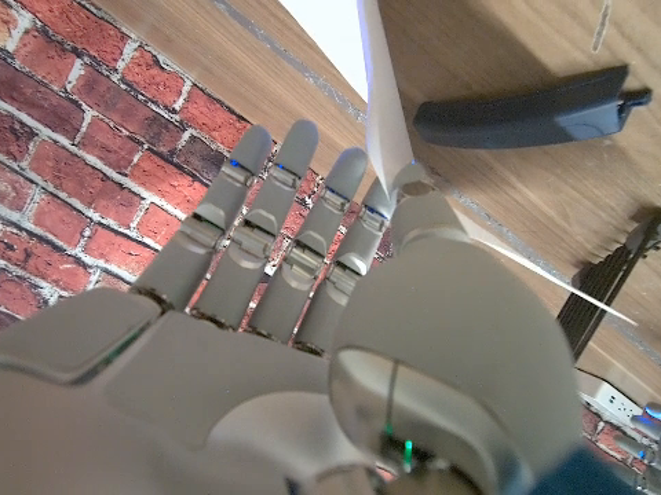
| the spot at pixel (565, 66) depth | 18 centimetres |
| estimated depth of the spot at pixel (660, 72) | 16 centimetres |
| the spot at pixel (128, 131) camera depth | 50 centimetres |
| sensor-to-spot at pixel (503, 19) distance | 17 centimetres |
